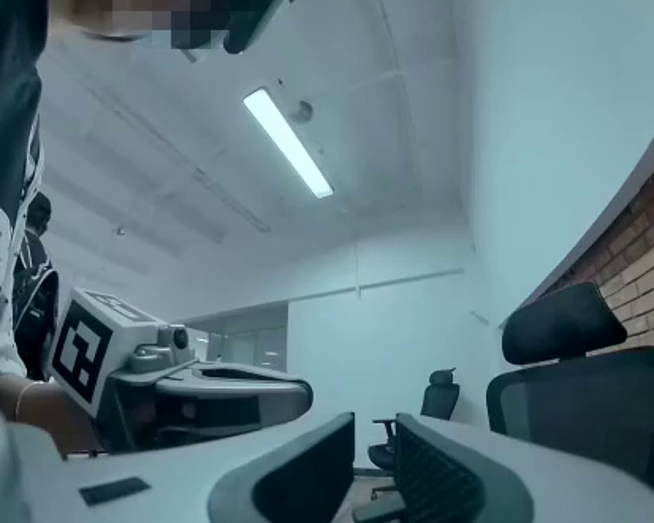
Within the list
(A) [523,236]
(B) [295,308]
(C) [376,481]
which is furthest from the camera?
(B) [295,308]

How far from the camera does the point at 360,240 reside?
3.14 m

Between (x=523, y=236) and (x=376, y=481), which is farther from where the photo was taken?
(x=376, y=481)

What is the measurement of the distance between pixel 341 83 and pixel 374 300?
7.366 ft

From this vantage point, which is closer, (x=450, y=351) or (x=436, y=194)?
(x=450, y=351)

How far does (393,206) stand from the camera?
3116 millimetres

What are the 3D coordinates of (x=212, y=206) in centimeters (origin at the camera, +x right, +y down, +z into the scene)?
(-177.5, -86.7, 368.8)

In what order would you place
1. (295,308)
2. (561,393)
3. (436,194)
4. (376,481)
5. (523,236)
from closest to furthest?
(561,393), (523,236), (376,481), (436,194), (295,308)

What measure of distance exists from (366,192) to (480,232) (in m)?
1.55

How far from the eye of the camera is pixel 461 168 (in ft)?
7.53

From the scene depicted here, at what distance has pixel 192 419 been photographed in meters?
0.12

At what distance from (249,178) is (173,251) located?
2.82m

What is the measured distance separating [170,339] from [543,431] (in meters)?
0.76

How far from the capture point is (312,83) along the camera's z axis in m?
2.00

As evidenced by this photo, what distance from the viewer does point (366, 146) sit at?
8.182 feet

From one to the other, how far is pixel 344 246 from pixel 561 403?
9.619ft

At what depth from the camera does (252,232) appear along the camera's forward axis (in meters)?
4.18

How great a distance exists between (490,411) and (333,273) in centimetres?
262.1

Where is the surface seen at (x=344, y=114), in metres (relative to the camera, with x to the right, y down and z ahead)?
(0.126, -1.421, 2.194)

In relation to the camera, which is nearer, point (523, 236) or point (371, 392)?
point (523, 236)

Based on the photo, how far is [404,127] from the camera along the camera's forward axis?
2.23 metres

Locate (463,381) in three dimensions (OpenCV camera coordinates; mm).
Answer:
(1325, 1169, 1917)

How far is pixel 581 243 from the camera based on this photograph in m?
0.59
